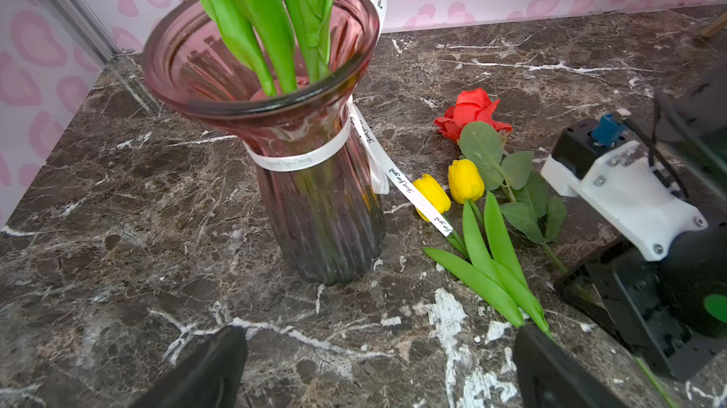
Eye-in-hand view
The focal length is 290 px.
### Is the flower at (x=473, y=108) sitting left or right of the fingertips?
right

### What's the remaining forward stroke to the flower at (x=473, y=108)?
approx. 28 cm

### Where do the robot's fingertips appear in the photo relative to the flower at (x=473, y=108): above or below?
below

